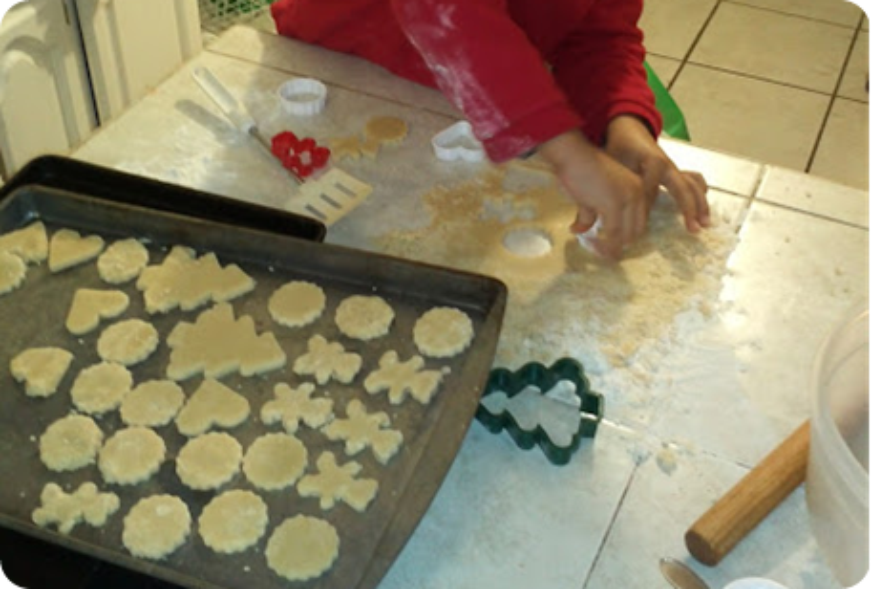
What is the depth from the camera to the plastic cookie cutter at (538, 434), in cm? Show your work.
Edges: (475, 412), (602, 412)
Real size parallel to the image plane ≈ 9.4 cm
Size in the image = 602 - 475 = 127 px
Focal length ≈ 980 px
Distance = focal length * real size / size in the image = 980 * 9.4 / 127 = 72.5 cm
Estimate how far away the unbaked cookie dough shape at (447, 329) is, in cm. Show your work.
Edges: (412, 332), (474, 332)
Real size parallel to the image plane ≈ 4.6 cm
Size in the image = 474 - 412 = 62 px
Distance = focal length * real size / size in the image = 980 * 4.6 / 62 = 72.7 cm
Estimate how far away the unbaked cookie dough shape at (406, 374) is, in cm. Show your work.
Edges: (372, 370), (434, 394)
Real size parallel to the image plane ≈ 4.7 cm
Size in the image = sqrt((434 - 372)^2 + (394 - 370)^2) = 66 px
Distance = focal length * real size / size in the image = 980 * 4.7 / 66 = 69.8 cm
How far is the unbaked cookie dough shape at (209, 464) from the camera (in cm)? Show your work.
Edges: (175, 461), (241, 461)
Real size parallel to the image plane ≈ 4.4 cm
Size in the image = 241 - 175 = 66 px
Distance = focal length * real size / size in the image = 980 * 4.4 / 66 = 65.3 cm
